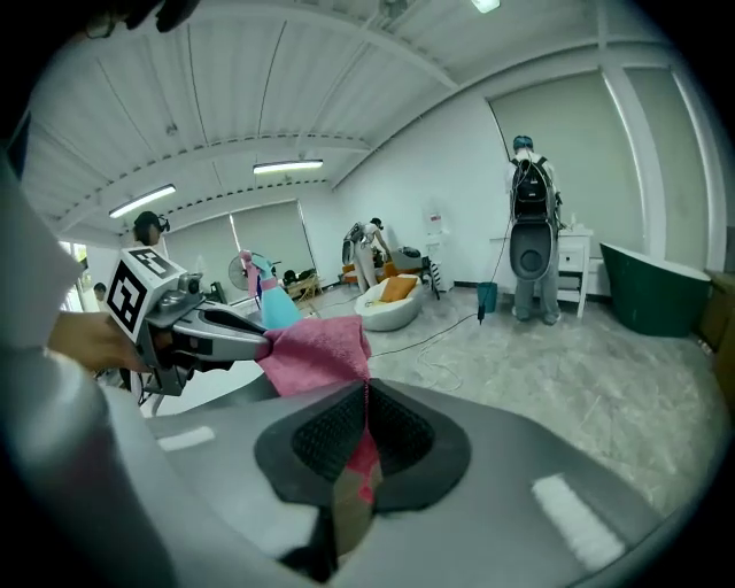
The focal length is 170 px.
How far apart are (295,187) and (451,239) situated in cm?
401.6

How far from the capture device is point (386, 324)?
72.29 inches

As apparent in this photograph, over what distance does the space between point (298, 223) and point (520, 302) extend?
4.811 m

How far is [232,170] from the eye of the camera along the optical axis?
2275 millimetres

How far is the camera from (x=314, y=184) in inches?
164.41

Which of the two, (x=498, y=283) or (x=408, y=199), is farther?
(x=408, y=199)

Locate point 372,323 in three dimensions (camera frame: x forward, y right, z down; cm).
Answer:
(188.6, 7.2, 32.4)

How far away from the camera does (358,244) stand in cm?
310.1

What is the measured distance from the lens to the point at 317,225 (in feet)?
14.626

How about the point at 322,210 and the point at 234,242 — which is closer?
the point at 234,242

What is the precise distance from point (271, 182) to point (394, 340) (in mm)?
4301

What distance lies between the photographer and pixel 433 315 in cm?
197.5

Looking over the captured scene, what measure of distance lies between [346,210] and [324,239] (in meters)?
0.983

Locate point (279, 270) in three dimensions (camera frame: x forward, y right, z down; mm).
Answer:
(4198, -2237, -607)

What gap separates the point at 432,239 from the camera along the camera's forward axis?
2469mm

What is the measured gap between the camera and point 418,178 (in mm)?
2497

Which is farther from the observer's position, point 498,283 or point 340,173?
point 340,173
